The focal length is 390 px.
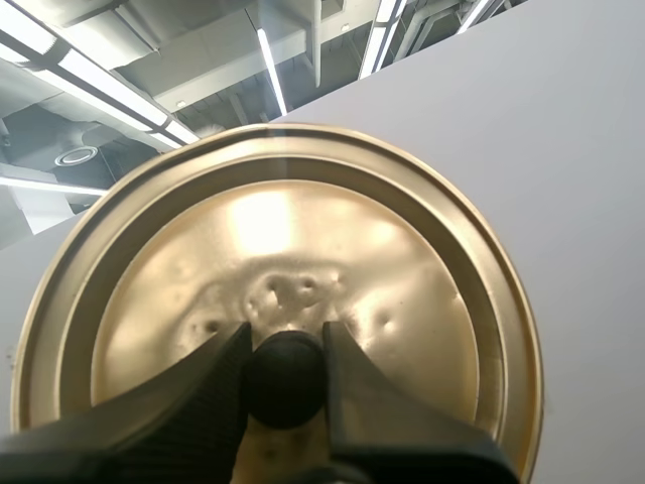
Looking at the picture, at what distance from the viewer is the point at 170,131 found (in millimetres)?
1871

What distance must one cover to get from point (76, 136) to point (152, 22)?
0.841 metres

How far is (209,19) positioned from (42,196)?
1.280 m

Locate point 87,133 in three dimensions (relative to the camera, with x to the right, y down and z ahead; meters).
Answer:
(-1.380, -0.612, 2.209)

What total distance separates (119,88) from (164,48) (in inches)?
31.43

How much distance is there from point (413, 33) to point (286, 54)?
0.808m

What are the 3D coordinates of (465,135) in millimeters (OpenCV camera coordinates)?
(148, -115, 427)

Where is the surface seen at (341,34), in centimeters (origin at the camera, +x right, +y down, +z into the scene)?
(7.7, -138.5, 261.6)

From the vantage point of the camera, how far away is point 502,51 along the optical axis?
17.56 inches

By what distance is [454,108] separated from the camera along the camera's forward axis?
0.435 meters

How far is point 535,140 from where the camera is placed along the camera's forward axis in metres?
0.419

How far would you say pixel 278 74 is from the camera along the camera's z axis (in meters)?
2.684

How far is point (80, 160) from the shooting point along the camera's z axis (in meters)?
2.337

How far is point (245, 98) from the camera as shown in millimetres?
2797

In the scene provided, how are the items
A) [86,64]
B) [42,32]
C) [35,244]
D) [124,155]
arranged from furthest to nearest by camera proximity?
1. [124,155]
2. [86,64]
3. [42,32]
4. [35,244]

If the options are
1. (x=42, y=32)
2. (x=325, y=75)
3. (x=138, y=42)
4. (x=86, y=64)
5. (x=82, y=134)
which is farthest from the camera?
(x=325, y=75)

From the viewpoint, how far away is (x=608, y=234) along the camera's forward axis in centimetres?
39.4

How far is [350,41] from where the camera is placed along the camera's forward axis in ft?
9.103

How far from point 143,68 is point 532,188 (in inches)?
85.91

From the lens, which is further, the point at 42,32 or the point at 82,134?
the point at 82,134

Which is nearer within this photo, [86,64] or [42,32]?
[42,32]

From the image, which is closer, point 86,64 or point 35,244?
point 35,244

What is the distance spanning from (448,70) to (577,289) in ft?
0.907
